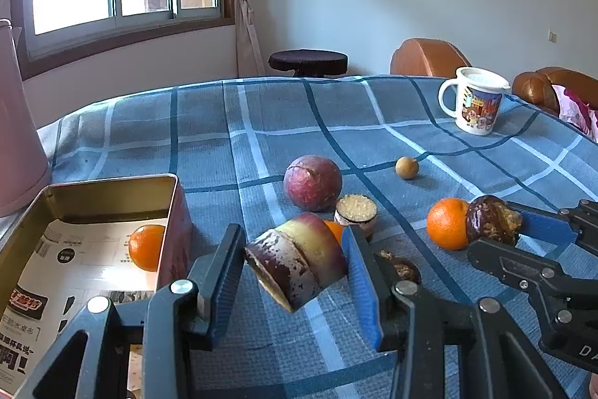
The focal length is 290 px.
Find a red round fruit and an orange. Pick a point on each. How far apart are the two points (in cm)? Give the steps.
Red round fruit: at (312, 180), depth ≈ 23.7 cm
Orange: at (446, 218), depth ≈ 20.3 cm
Offset in the image plane ≈ 10.9 cm
Depth offset = 23.7 - 20.3 = 3.4 cm
Straight-line distance = sqrt(offset in the image plane^2 + depth offset^2) = sqrt(10.9^2 + 3.4^2) = 11.4 cm
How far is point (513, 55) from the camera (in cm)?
200.3
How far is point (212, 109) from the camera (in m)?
0.404
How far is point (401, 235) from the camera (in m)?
0.228
